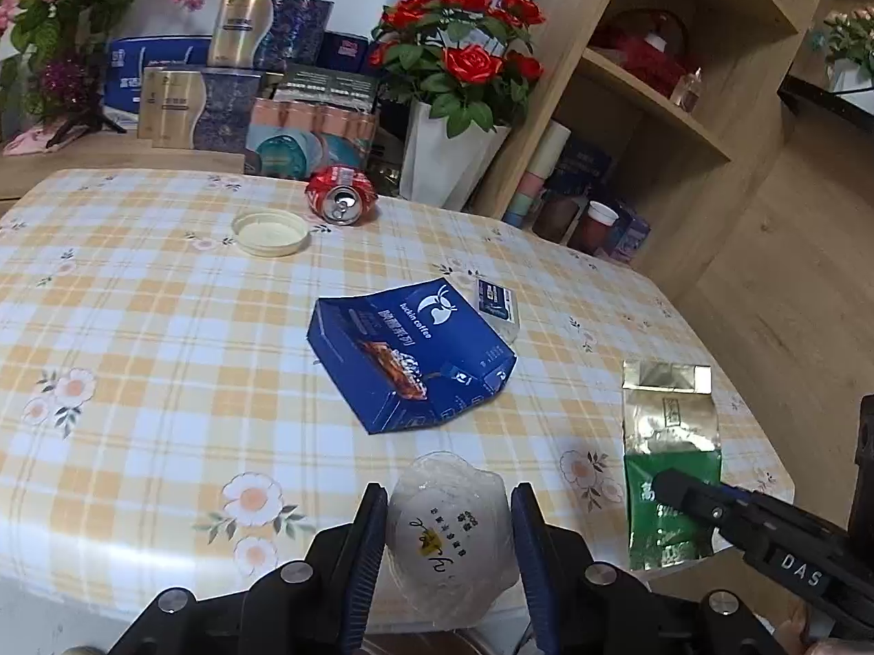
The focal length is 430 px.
Where would you grab the cream round lid, its left or right side, to pull it out toward the nearest side edge of the image?
Answer: left
Splitting the image down the middle, would the left piece hold less or more of the cream round lid than the right piece?
Answer: more
Which half of a mirrored copy of this photo contains the part of the yellow checked cloth at (140,354), right or left?
Answer: right
